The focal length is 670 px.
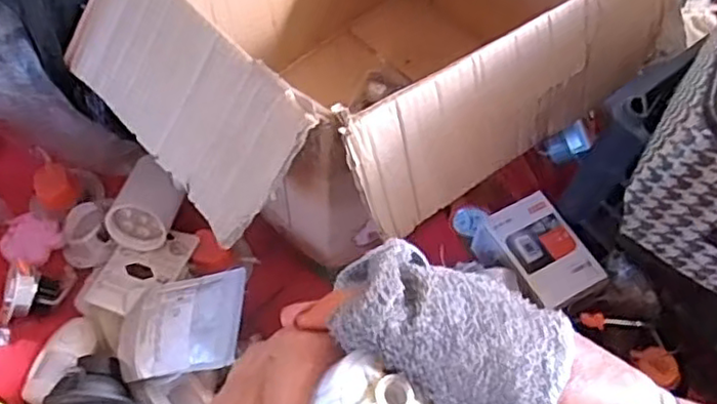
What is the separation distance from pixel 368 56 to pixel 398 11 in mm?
118

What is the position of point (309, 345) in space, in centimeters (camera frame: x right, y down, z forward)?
(-1.9, 5.5, 26.0)

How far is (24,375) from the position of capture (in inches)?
30.10

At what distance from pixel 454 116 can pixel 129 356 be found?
0.43 metres

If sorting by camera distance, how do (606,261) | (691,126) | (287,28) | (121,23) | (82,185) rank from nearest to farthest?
(691,126), (121,23), (606,261), (82,185), (287,28)

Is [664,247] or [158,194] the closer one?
[664,247]

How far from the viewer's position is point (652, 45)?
0.78 m

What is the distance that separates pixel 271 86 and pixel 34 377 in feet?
1.51

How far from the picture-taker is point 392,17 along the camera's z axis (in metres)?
1.11

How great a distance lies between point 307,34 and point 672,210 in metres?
0.66

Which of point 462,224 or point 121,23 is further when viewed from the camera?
point 462,224

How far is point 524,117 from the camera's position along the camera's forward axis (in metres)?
0.69

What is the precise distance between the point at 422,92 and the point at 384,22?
0.55 meters

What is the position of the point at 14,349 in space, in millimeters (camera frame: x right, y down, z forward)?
(-392, 167, 767)

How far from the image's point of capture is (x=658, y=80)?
0.70m

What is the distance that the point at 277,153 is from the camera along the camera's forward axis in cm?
57.2

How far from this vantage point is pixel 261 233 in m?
0.90

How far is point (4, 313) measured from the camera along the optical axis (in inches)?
31.32

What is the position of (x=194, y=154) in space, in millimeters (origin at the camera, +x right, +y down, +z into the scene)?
(-152, -44, 624)

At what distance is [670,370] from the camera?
2.593 feet

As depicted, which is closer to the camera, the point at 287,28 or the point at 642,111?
the point at 642,111

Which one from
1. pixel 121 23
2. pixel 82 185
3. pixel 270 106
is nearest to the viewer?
pixel 270 106

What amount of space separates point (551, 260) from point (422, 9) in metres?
0.51
